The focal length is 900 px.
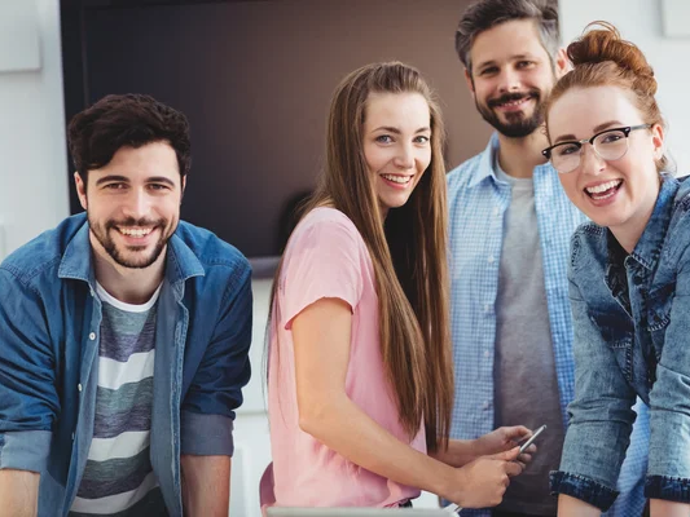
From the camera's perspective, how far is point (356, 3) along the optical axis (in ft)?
8.62

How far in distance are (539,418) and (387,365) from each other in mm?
627

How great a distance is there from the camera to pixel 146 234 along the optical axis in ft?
5.76

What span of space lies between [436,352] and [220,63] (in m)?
1.22

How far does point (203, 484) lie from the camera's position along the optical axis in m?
1.87

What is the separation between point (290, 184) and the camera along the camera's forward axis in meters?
2.63

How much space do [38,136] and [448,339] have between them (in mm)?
1416

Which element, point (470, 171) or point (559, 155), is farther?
point (470, 171)

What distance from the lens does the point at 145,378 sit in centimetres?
181

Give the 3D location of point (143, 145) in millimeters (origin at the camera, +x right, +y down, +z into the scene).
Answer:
(-393, -221, 1763)

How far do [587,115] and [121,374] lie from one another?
102 centimetres

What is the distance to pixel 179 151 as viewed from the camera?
5.98 ft

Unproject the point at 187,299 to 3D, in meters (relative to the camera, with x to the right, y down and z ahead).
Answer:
(-0.32, 0.08, 1.85)

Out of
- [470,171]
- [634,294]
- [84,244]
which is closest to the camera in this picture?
[634,294]

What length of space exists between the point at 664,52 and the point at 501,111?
0.83 meters

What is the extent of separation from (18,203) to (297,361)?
137cm

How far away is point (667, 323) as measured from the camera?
1.51 m

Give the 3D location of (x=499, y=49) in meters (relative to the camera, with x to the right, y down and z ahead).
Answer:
(0.37, -0.51, 2.18)

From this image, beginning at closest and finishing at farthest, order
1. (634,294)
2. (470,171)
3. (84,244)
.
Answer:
(634,294) → (84,244) → (470,171)

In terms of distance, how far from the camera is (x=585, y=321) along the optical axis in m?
1.63

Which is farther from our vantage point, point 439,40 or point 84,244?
point 439,40

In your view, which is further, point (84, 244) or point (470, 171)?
point (470, 171)

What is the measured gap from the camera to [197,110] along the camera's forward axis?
2601 millimetres
